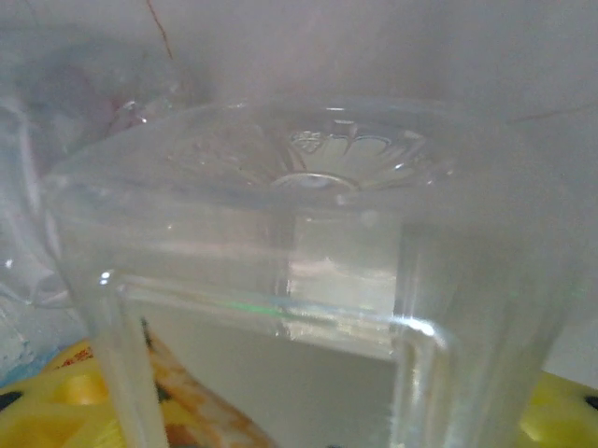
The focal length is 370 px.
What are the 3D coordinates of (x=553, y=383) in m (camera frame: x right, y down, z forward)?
(0.048, 0.030, 0.068)

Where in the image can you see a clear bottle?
[308, 233]

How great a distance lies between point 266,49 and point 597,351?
0.097 meters

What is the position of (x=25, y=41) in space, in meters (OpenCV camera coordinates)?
(-0.074, -0.050, 0.099)

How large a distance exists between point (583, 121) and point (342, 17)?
0.047 m

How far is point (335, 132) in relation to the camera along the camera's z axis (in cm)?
8.2

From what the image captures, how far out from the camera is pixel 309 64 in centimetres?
7.6

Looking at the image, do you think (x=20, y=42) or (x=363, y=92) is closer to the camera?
(x=363, y=92)

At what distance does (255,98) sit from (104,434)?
0.227 ft

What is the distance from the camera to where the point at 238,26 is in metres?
0.078

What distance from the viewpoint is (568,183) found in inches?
2.71

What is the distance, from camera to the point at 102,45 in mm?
91

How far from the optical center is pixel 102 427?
55mm

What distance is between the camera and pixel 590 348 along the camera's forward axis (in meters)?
0.080

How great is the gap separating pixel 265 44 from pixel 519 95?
0.050 m

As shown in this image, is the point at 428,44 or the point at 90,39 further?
the point at 90,39

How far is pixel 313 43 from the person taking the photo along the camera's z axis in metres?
0.074
